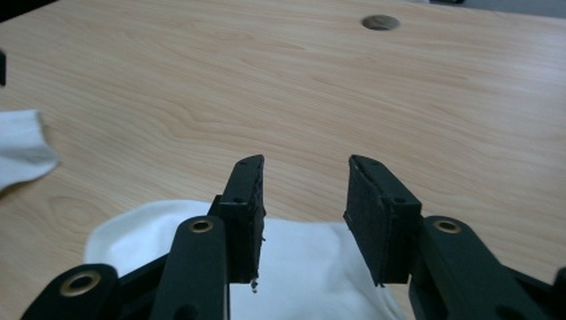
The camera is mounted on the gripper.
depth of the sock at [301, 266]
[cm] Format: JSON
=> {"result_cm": 16.7}
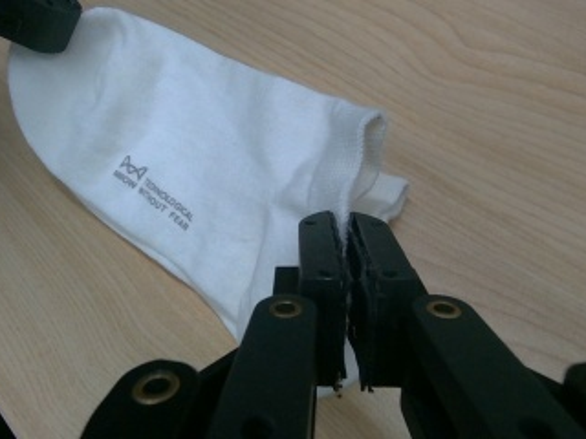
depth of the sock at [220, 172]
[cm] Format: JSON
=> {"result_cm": 13.8}
